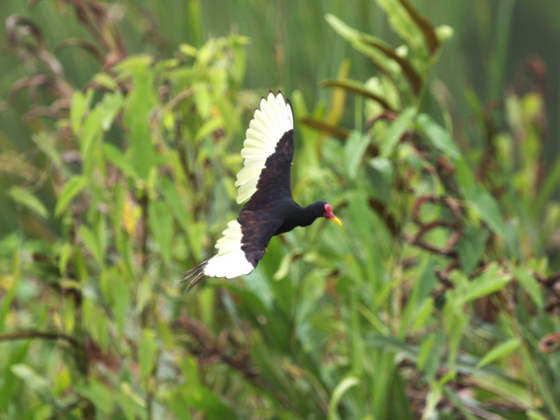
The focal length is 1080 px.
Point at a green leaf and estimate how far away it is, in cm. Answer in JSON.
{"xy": [358, 90], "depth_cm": 149.8}
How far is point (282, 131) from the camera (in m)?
0.885
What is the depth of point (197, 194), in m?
1.633
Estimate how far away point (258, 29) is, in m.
1.944
